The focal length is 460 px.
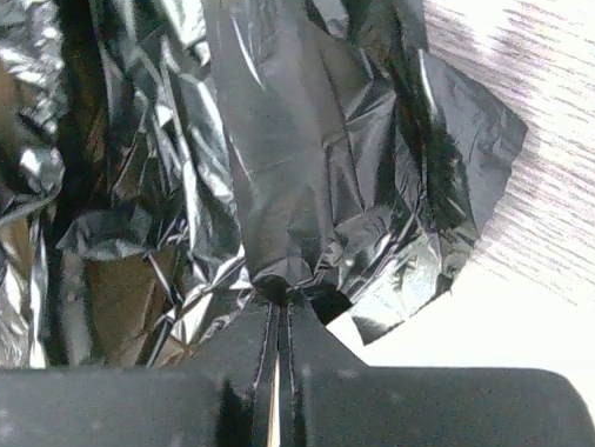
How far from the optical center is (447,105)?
0.112 m

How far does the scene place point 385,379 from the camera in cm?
3.4

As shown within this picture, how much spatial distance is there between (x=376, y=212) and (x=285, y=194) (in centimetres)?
2.9

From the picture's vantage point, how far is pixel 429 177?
4.89 inches

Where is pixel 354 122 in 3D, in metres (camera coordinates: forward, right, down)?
(0.114, 0.014, -0.025)

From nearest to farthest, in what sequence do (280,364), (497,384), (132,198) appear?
(497,384), (280,364), (132,198)

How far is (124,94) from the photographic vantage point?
0.156 meters

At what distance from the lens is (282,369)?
8.2 centimetres

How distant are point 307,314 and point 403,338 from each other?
7.5cm

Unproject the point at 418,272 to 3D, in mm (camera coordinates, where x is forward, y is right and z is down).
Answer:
(144, 38, 15)

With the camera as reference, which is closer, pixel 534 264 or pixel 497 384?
pixel 497 384

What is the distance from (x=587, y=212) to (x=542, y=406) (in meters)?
0.099

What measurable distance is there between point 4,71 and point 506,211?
15.5cm

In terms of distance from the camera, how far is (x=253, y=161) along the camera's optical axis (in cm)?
10.6

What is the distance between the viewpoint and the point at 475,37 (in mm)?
114

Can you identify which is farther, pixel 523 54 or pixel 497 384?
pixel 523 54

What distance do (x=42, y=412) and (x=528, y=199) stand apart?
0.400 feet

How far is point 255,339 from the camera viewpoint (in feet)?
0.307

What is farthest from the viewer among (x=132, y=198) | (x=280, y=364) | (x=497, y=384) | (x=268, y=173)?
(x=132, y=198)

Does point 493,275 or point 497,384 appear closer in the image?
point 497,384

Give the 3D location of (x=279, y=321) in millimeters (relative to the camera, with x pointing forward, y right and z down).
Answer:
(107, -4, 23)

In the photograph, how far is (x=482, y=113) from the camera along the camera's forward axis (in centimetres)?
11.3

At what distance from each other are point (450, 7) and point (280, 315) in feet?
0.282
